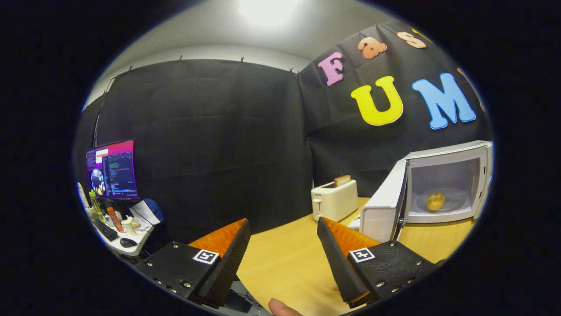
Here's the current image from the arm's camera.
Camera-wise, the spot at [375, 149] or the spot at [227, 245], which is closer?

The spot at [227, 245].

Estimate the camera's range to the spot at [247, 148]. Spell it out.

Eighty-one centimetres.

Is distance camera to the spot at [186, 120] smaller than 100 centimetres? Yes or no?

Yes.

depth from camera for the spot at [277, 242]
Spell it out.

Forty-two centimetres.

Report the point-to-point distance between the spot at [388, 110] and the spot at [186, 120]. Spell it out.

One hundred ten centimetres.

